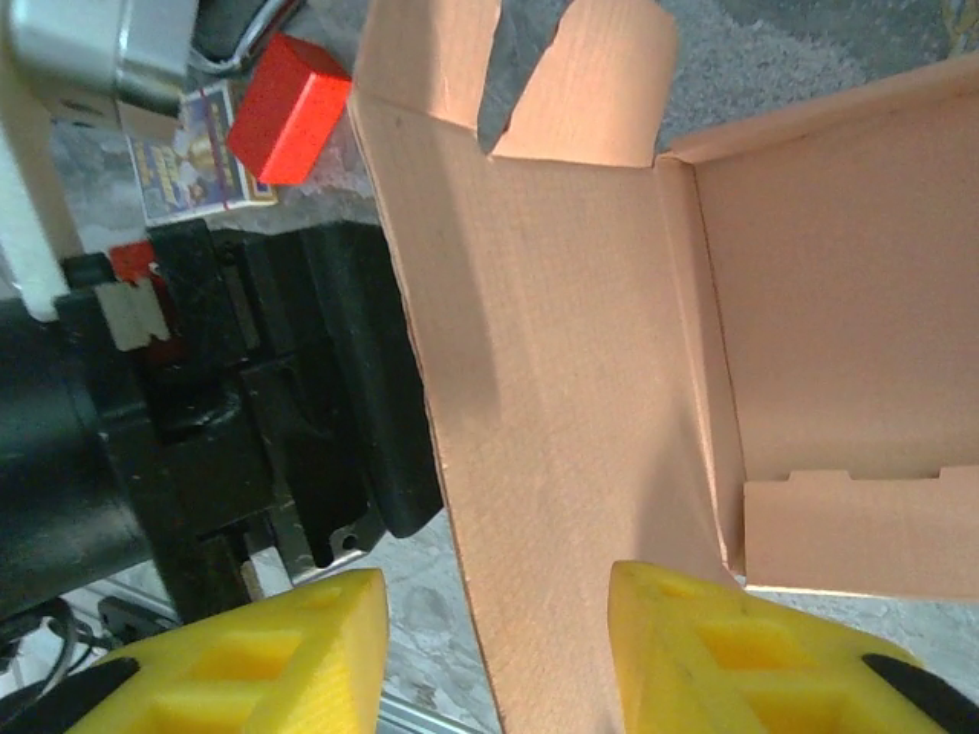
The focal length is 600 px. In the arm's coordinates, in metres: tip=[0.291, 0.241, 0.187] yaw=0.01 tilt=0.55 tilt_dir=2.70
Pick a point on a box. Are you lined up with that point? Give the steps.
Box: at (698, 358)
Spot straight below the gripper: (588, 495)
Offset right in the image ~ 0.003 m
Offset up in the image ~ 0.010 m
Image right, in the arm's axes = (cos(yaw), sin(yaw)) = (cos(0.01), sin(0.01)) = (1.000, 0.010)
Image up, in the arm's axes = (-sin(yaw), cos(yaw)) = (-0.010, 1.000)
Move = offset right * image right + offset up * image up = 0.003 * (1.000, 0.010) + 0.010 * (-0.010, 1.000) = (0.003, 0.010) m
Goal = tip + move = (0.291, 0.241) + (0.003, 0.010) = (0.294, 0.251) m
Length of the move = sqrt(0.003**2 + 0.010**2) = 0.010 m
Lined up (within 0.02 m)? 0.010 < 0.02, so yes
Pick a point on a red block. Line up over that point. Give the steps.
Red block: at (291, 110)
Spot straight below the gripper: (588, 495)
Offset right in the image ~ -0.171 m
Offset up in the image ~ 0.113 m
Image right, in the arm's axes = (cos(yaw), sin(yaw)) = (cos(0.01), sin(0.01)) = (1.000, 0.010)
Image up, in the arm's axes = (-sin(yaw), cos(yaw)) = (-0.010, 1.000)
Move = offset right * image right + offset up * image up = -0.171 * (1.000, 0.010) + 0.113 * (-0.010, 1.000) = (-0.172, 0.111) m
Goal = tip + move = (0.291, 0.241) + (-0.172, 0.111) = (0.119, 0.352) m
Length of the move = sqrt((-0.172)**2 + 0.111**2) = 0.205 m
Lined up already (within 0.02 m)? 0.205 >= 0.02, so no
